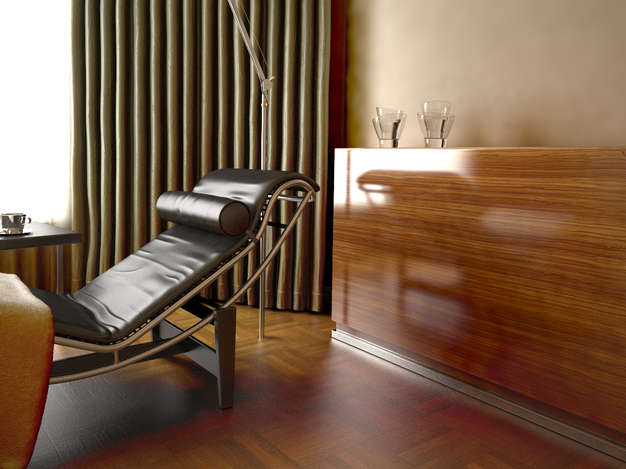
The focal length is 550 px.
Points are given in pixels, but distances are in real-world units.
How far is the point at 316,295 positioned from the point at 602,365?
1.60 metres

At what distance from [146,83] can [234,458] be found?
2186 mm

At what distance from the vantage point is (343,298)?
2.56m

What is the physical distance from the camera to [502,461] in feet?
5.31

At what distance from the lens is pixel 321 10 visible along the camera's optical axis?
2.86m

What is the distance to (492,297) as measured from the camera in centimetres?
191

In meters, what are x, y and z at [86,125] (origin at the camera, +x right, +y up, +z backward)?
(-1.29, 0.62, -3.10)

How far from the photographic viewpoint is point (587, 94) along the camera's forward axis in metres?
2.02

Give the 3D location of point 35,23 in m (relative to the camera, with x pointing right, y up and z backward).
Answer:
(-1.57, 1.19, -3.02)

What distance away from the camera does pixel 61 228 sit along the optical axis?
245 cm

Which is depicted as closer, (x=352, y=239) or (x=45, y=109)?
(x=352, y=239)

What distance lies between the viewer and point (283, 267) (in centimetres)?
303

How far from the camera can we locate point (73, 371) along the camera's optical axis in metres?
1.90

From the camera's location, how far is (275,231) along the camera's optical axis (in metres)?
3.05

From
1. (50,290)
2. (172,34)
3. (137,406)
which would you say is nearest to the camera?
(137,406)

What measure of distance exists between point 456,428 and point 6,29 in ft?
9.80

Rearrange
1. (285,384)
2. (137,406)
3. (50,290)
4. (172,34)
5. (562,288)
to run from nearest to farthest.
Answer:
(562,288), (137,406), (285,384), (172,34), (50,290)

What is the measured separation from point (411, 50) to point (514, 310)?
145 centimetres

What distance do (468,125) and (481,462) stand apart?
143 centimetres

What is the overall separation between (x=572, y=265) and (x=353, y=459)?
0.86 m

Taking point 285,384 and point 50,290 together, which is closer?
point 285,384

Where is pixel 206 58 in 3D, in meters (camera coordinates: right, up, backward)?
(-0.59, 0.98, -2.99)

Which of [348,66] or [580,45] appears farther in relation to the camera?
[348,66]
